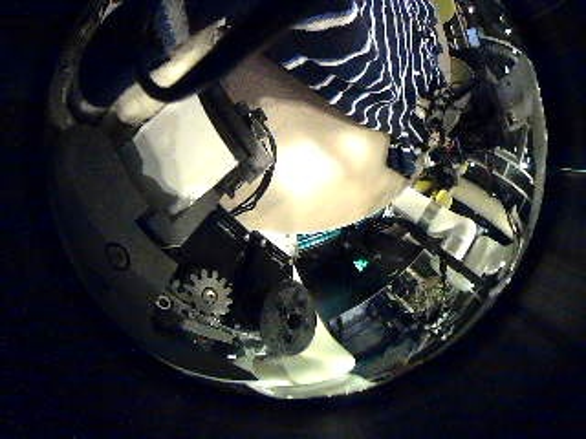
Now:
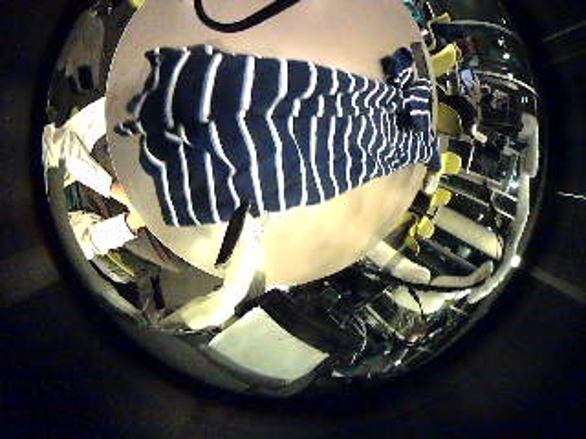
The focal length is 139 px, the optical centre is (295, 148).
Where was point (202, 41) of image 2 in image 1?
out of view
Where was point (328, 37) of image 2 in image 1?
out of view
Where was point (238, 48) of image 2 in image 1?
out of view
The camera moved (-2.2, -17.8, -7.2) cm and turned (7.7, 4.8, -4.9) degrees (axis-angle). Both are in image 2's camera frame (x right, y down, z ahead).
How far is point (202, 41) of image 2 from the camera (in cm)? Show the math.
Match in image 1: out of view, so can't triangulate
Estimated depth ≈ 10.2 cm
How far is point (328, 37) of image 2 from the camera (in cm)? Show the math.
Match in image 1: out of view, so can't triangulate
Estimated depth ≈ 15.7 cm
